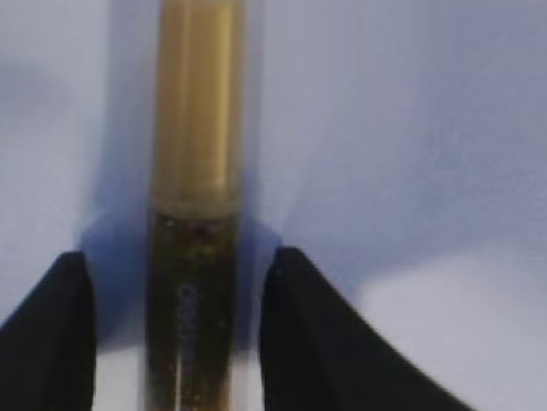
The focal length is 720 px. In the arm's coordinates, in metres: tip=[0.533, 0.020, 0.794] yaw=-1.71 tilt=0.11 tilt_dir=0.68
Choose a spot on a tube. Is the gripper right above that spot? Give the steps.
Tube: at (192, 237)
Spot straight below the gripper: (173, 270)
Offset right in the picture ~ 0.003 m
Offset up in the picture ~ 0.013 m
Picture right, in the arm's axes = (cos(yaw), sin(yaw)) = (cos(-1.71), sin(-1.71)) = (-0.139, -0.990)
Picture up, in the arm's axes = (-sin(yaw), cos(yaw)) = (0.990, -0.139)
Move = offset right * picture right + offset up * picture up = 0.003 * (-0.139, -0.990) + 0.013 * (0.990, -0.139) = (0.012, -0.005) m
Target = tip + move = (0.533, 0.020) + (0.012, -0.005) = (0.545, 0.015) m
Distance to move = sqrt(0.012**2 + (-0.005)**2) = 0.013 m
Lined up (within 0.02 m)? 0.013 < 0.02, so yes
